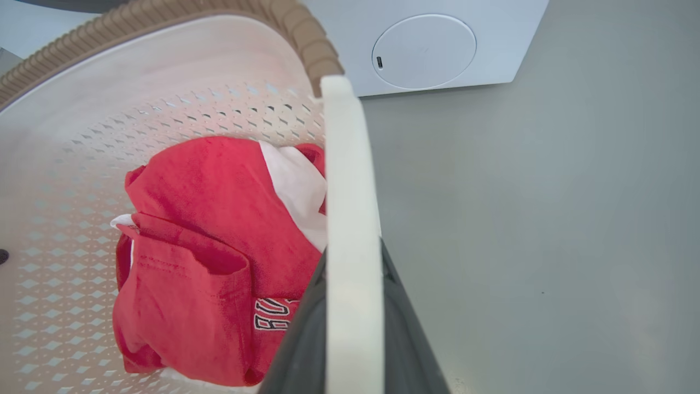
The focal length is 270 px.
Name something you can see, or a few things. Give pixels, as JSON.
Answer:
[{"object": "round cover", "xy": [424, 52]}]

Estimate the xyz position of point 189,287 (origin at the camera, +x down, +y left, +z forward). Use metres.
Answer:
(0.062, 0.111, 0.183)

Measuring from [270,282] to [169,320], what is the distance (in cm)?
7.8

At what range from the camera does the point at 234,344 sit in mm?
177

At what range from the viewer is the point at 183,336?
7.26 inches

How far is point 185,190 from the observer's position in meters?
0.19

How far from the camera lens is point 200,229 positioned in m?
0.20

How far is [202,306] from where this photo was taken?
0.18 meters

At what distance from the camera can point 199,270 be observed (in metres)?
0.18

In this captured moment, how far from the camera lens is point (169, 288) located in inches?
7.36

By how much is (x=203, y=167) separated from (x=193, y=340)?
0.12m

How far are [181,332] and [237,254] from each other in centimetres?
6.7

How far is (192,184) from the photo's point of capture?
19.4 cm

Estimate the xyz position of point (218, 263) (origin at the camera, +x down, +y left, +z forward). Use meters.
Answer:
(0.047, 0.093, 0.190)
